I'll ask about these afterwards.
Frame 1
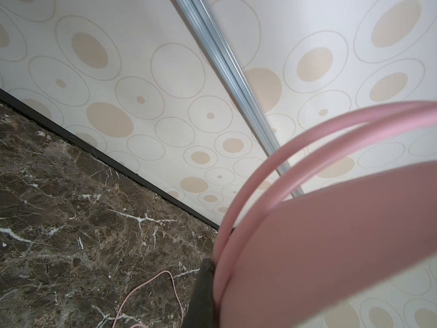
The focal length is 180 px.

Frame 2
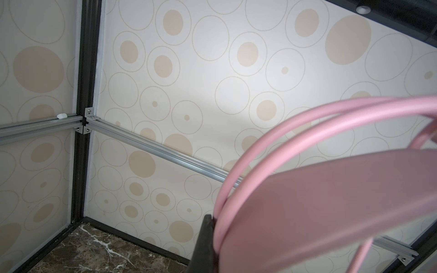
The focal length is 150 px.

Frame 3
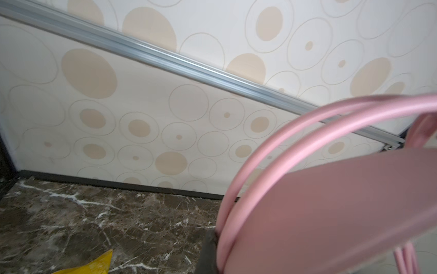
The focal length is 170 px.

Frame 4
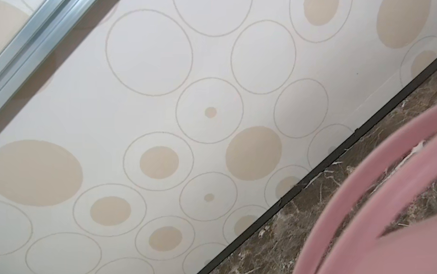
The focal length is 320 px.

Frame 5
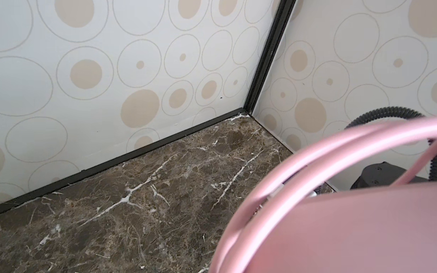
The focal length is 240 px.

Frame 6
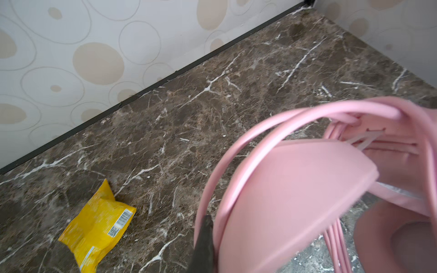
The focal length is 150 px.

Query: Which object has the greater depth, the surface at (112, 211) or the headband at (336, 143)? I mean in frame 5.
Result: surface at (112, 211)
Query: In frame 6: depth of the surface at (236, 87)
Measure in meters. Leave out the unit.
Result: 0.448
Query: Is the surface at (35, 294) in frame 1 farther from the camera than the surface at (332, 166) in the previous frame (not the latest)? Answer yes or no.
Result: Yes.
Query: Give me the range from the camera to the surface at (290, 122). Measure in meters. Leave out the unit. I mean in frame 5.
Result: 0.826
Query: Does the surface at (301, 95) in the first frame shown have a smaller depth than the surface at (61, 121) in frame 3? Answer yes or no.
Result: Yes.
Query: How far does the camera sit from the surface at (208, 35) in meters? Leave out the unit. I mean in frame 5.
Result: 0.610
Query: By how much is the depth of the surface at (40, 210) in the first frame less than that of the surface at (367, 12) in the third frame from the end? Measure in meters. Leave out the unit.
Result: 0.120
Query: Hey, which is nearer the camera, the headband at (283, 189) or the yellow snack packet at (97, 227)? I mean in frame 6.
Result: headband
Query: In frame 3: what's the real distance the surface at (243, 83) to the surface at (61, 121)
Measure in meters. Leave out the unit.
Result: 0.469
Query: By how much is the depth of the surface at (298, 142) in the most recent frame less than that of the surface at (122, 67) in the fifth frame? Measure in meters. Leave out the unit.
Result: 0.426
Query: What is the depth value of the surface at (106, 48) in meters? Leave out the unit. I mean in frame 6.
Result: 0.365
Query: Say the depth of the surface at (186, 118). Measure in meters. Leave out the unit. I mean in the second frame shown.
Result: 0.499
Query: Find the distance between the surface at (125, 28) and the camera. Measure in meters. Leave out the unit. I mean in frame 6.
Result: 0.357
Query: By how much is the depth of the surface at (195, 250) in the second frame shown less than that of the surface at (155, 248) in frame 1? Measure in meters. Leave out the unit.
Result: 0.505
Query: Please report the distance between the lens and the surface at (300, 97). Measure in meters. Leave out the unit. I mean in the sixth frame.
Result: 0.422
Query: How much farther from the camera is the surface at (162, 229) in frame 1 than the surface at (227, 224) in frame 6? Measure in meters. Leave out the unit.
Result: 0.547
